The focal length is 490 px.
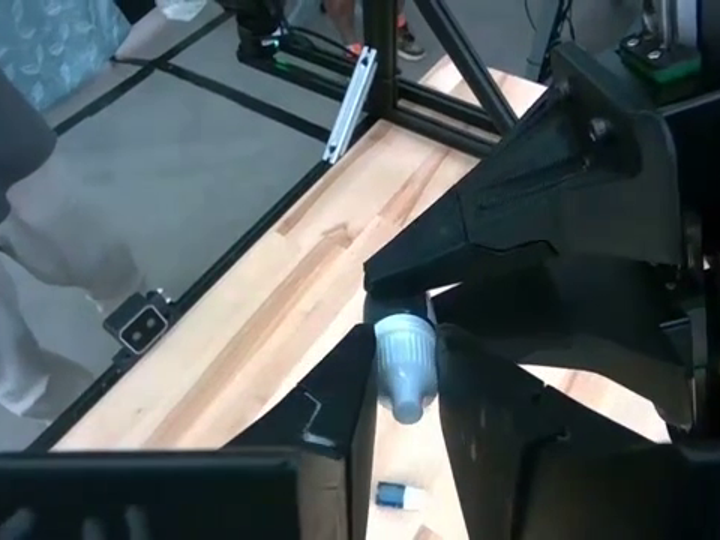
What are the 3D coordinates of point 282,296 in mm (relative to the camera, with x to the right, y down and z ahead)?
(-85, 29, 542)

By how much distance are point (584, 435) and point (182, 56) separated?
2.66 m

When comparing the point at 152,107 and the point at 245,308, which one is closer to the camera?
the point at 245,308

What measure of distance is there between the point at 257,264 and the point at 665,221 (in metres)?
0.51

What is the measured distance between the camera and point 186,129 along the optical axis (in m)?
2.03

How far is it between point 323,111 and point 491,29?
3.108ft

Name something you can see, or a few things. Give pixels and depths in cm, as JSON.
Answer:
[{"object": "small pale food coloring bottle", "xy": [402, 365], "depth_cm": 10.4}]

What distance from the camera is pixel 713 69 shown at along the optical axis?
0.268 ft

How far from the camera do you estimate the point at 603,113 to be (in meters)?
0.09

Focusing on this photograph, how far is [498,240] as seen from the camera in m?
0.11

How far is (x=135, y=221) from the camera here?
1.75 metres

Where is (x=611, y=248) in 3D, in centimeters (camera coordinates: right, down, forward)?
(5.1, -0.4, 9.8)

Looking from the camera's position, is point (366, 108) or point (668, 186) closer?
point (668, 186)

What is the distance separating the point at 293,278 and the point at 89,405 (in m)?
0.24

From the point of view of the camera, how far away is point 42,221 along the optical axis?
2.532 feet

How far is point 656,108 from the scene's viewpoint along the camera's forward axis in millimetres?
80

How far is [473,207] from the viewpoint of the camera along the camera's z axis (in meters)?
0.12

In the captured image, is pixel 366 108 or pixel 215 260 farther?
pixel 366 108
